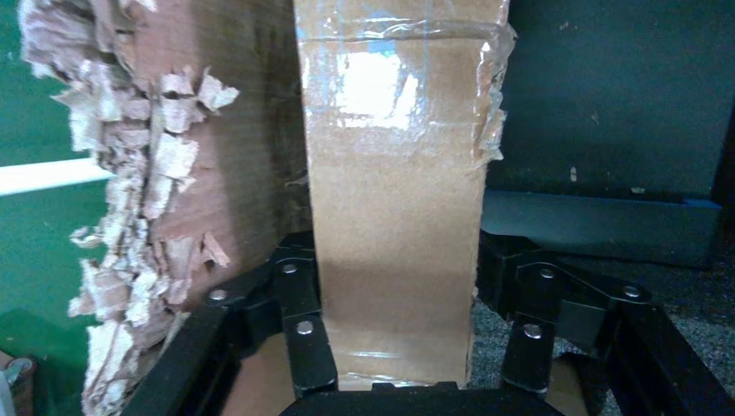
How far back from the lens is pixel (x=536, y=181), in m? 0.278
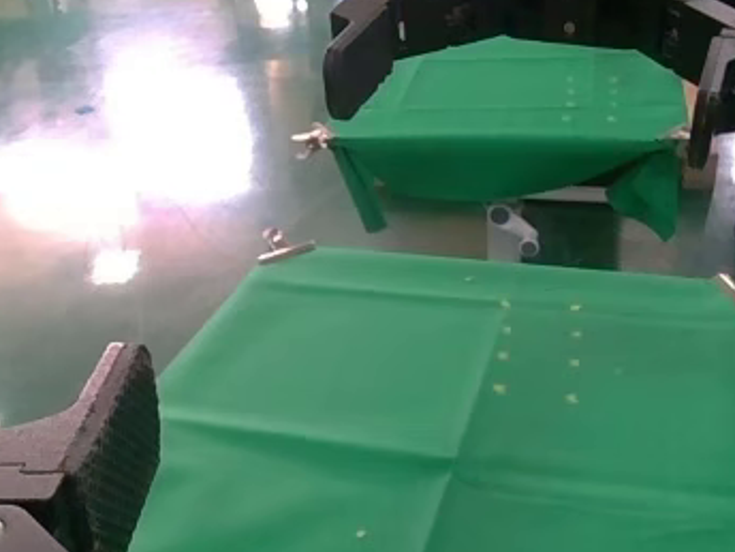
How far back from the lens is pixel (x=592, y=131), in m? 1.577
